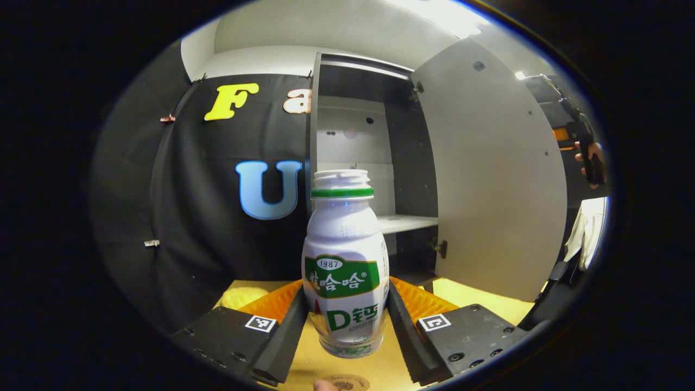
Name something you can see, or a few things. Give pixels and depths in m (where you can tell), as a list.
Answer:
- yellow tabletop (347, 369)
- cabinet door (488, 179): 0.298 m
- bottle (346, 266): 0.088 m

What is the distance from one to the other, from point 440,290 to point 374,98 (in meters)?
1.011

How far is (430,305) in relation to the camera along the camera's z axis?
79mm

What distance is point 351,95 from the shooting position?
683 mm

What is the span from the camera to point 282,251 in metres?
0.781

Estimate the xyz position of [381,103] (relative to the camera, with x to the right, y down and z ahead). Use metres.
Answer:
(0.181, -0.559, 0.771)

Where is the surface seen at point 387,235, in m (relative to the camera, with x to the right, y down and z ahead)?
(0.170, 0.179, 0.696)

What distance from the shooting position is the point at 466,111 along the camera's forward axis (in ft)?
1.052

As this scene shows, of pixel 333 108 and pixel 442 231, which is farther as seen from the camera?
pixel 333 108

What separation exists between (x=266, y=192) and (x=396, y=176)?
23.78 inches

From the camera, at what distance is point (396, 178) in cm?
73.0

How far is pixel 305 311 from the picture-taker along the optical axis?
4.07 inches

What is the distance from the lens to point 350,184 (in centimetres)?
9.7

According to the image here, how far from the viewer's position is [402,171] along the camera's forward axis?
68.0 centimetres

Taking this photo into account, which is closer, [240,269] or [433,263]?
[433,263]

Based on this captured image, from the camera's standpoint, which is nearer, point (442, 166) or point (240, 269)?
point (442, 166)

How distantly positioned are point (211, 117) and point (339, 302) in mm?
1087

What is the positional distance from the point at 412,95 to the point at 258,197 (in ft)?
2.782
